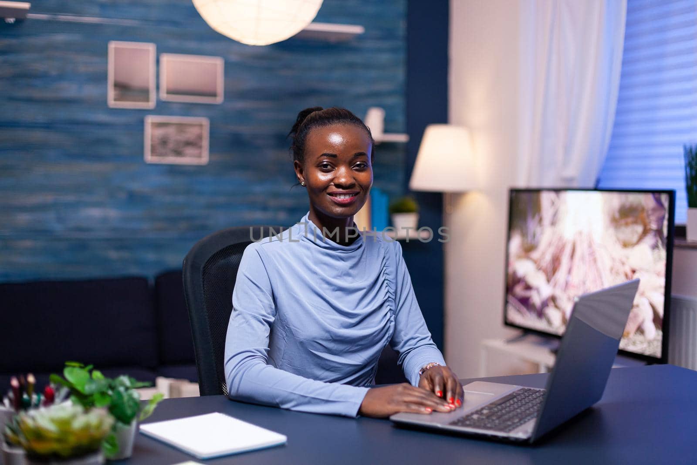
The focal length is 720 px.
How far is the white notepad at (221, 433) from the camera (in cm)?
108.3
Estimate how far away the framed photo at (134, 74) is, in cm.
357.0
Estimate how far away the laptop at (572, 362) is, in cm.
113.4
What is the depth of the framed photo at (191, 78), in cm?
367.4
